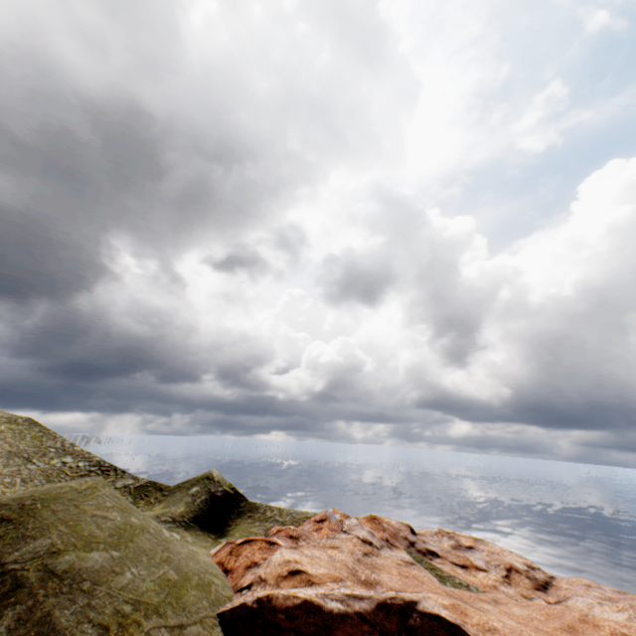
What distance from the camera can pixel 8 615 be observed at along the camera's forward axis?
412 inches

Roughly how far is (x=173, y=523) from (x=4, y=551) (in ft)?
63.2

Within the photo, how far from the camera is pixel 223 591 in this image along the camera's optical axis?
54.2 ft

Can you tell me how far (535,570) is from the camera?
111 ft

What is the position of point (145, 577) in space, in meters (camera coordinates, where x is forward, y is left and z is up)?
(13.95, 7.57, -11.40)

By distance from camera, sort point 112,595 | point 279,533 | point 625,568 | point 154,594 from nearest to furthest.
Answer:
point 112,595
point 154,594
point 279,533
point 625,568

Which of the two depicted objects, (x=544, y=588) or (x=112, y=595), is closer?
(x=112, y=595)

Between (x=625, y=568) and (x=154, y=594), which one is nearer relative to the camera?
(x=154, y=594)

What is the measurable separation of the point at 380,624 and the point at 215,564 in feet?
34.5

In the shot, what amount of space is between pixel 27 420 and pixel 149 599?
4569 cm

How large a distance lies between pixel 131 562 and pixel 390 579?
53.8 feet

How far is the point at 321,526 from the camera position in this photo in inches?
1091

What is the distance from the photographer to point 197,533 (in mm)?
28969

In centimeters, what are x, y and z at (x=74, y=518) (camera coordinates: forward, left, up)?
(1477, 1133, -930)

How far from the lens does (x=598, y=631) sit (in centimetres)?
2281

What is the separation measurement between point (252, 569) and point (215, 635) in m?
4.52

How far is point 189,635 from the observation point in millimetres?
13047

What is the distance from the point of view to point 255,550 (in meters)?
20.3

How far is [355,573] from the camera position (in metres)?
20.7

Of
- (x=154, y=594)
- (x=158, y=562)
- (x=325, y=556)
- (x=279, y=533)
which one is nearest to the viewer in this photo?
(x=154, y=594)

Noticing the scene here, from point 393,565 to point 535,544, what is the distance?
78.0 m

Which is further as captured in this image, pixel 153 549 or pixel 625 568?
pixel 625 568

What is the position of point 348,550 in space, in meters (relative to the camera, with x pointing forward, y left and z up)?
(22.95, -2.19, -16.75)
